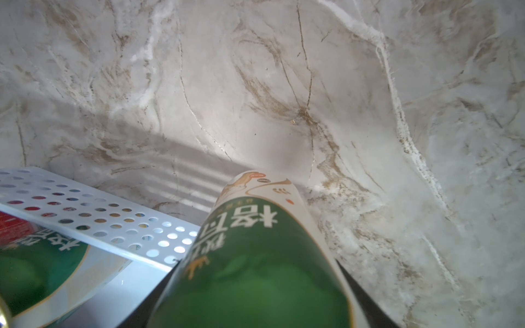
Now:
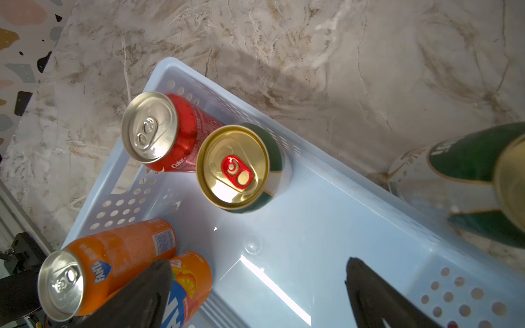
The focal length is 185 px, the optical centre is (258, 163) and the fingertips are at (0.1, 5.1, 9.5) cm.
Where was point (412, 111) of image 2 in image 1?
[245, 137]
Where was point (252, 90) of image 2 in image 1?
[83, 145]
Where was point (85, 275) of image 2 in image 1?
out of view
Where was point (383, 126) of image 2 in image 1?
[223, 157]
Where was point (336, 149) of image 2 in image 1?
[187, 190]
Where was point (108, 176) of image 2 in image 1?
out of view
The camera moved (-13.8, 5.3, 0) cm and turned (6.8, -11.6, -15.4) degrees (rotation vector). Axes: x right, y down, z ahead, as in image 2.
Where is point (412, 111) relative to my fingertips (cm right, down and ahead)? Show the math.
In image 1: (245, 137)
Lens distortion: small
With the camera's turn undone = (245, 137) rotated by (-6.8, 11.6, 15.4) degrees = (287, 161)
Disparity in x = 287 - 412 = -125 px
Pixels from centre = 287 - 258 = 29 px
Depth = (focal length * move right - pixels from centre * move ahead) / disparity = (185 * (-13.8) - 29 * 0) / (-125) = (-2553 - 0) / (-125) = -2553 / (-125) = 20.4 cm
Right of the camera: about 17.1 cm
Down from the camera: about -5.4 cm
From the fingertips = (right, down, depth) - fingertips = (17.1, -5.4, 20.4) - (0.1, 5.1, 9.5) = (17.0, -10.5, 10.9) cm
Is that point where the fingertips would close? no
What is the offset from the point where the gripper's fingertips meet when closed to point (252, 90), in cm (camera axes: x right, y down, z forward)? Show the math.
In image 1: (83, 145)
Lens distortion: small
With the camera's turn undone = (83, 145) rotated by (-6.8, 11.6, 15.4) degrees = (151, 134)
Disparity in x = 151 - 252 = -101 px
Pixels from centre = 151 - 258 = -107 px
Depth = (focal length * move right - pixels from centre * move ahead) / disparity = (185 * (-13.8) - (-107) * 0) / (-101) = (-2553 - 0) / (-101) = -2553 / (-101) = 25.3 cm
Right of the camera: about -0.9 cm
Down from the camera: about -9.2 cm
From the fingertips = (right, down, depth) - fingertips = (-0.9, -9.2, 25.3) - (0.1, 5.1, 9.5) = (-1.0, -14.3, 15.8) cm
Is that point where the fingertips would close? no
